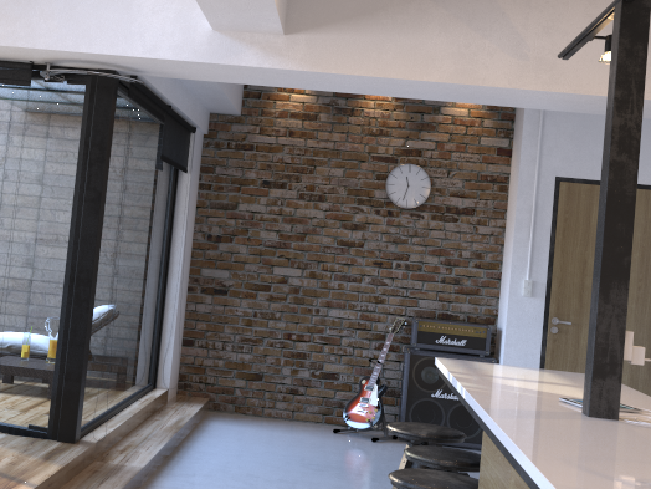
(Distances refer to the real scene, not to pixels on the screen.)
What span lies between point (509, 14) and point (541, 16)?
0.15 m

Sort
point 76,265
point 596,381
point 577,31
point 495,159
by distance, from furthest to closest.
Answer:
point 495,159
point 76,265
point 577,31
point 596,381

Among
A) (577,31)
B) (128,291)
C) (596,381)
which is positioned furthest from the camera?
(128,291)

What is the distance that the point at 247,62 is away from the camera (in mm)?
5455

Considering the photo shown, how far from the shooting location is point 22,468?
205 inches

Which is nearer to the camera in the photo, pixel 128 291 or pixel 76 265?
pixel 76 265

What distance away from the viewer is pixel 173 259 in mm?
8597

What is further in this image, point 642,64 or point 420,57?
point 420,57

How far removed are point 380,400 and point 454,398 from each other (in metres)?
0.56

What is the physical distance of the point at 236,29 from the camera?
5.40m

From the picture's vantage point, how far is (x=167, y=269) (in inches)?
337

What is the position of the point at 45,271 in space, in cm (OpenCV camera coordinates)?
(-157, 16, 608)

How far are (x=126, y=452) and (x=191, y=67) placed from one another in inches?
90.5

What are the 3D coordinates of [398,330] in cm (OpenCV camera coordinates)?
(57, 68, 889)

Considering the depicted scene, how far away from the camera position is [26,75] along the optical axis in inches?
234

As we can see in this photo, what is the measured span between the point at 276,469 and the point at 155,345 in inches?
77.2

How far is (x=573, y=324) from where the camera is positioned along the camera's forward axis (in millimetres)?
8516

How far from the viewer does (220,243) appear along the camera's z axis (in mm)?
9045

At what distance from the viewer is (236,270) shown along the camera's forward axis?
9.04 m

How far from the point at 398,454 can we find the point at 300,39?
3.65 m

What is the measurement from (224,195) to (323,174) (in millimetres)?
836

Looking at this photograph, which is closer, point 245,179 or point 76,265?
point 76,265

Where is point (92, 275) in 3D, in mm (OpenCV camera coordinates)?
(-1273, 172, 5961)
